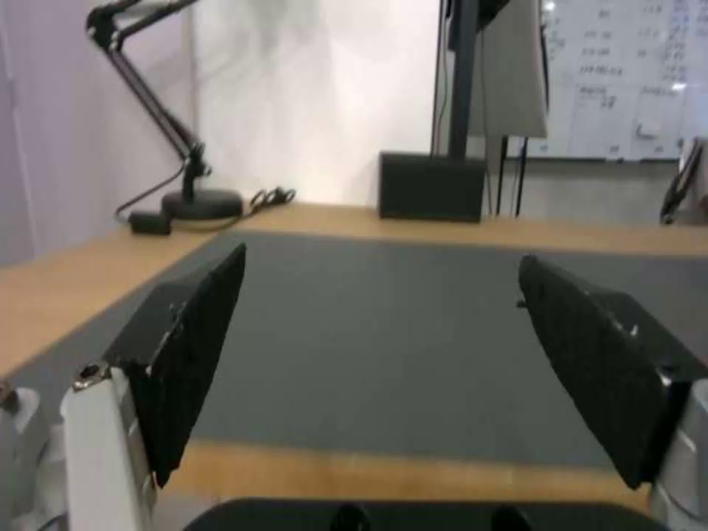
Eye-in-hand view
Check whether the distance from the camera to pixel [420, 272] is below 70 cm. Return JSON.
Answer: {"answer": true}
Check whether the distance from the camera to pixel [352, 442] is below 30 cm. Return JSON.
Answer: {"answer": true}
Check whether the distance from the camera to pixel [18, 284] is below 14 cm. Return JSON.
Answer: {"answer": false}
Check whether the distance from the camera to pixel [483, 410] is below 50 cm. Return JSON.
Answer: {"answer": true}
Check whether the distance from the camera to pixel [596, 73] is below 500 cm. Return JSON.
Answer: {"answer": true}
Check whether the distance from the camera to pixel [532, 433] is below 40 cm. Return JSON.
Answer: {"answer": true}
